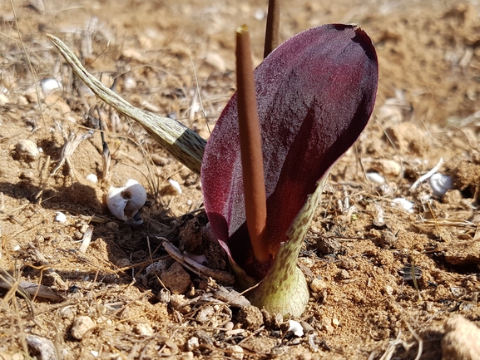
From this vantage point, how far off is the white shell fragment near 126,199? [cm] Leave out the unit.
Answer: 38.8
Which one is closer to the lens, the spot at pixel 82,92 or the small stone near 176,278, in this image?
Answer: small stone near 176,278
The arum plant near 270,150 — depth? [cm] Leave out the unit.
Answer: 34.4
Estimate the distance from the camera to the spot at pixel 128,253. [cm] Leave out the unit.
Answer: 36.8
